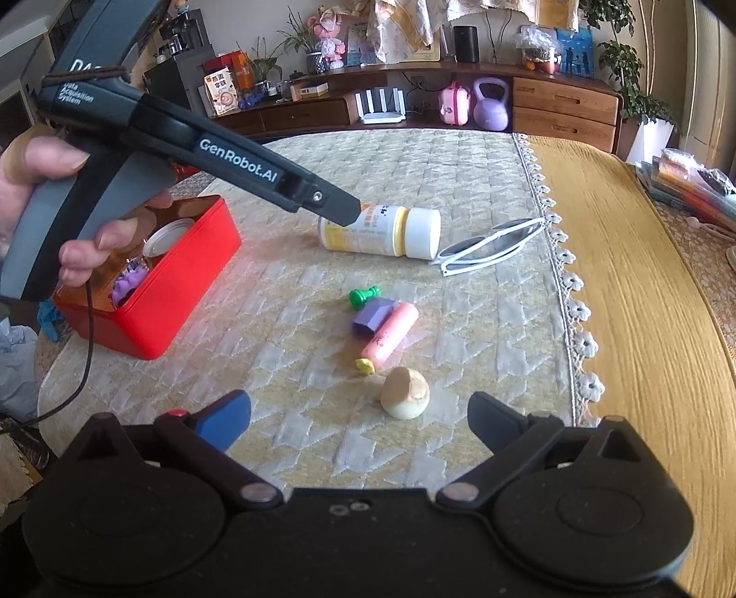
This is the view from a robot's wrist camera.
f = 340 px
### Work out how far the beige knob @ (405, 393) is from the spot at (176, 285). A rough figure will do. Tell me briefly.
roughly 23cm

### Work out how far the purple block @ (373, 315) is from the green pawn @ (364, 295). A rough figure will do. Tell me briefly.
roughly 3cm

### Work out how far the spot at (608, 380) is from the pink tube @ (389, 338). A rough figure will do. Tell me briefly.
roughly 16cm

